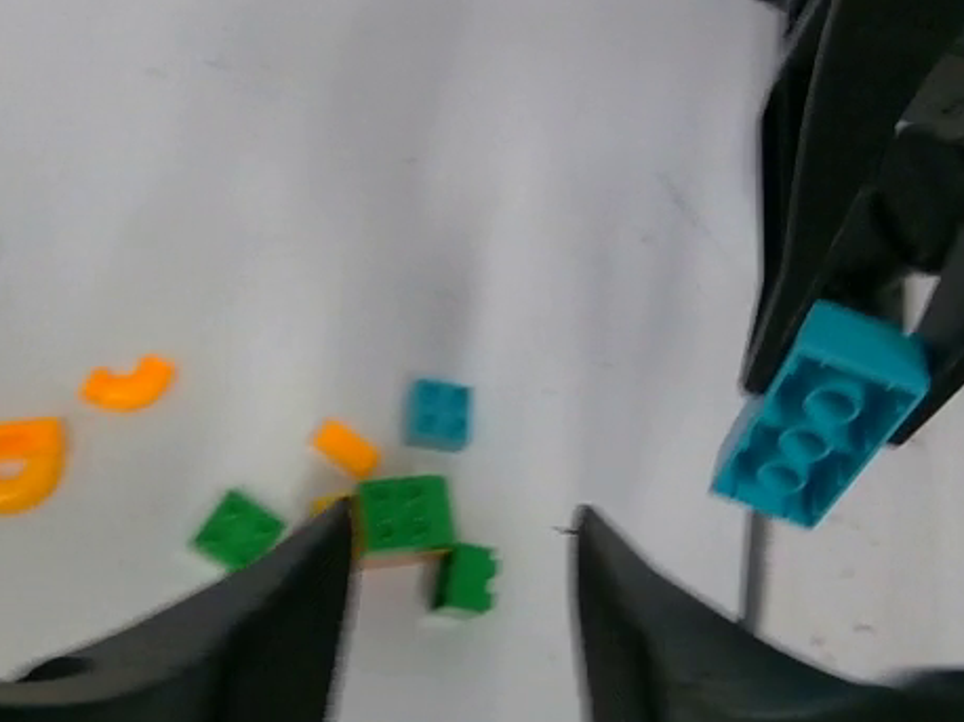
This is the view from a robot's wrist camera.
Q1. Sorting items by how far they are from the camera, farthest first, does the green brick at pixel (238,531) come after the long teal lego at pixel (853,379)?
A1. No

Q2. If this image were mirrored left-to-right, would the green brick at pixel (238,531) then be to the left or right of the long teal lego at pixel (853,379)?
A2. Right

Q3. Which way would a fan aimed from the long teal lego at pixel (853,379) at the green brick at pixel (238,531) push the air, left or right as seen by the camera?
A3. Left

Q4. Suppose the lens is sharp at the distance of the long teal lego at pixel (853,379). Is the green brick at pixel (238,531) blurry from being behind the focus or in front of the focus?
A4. Behind the focus

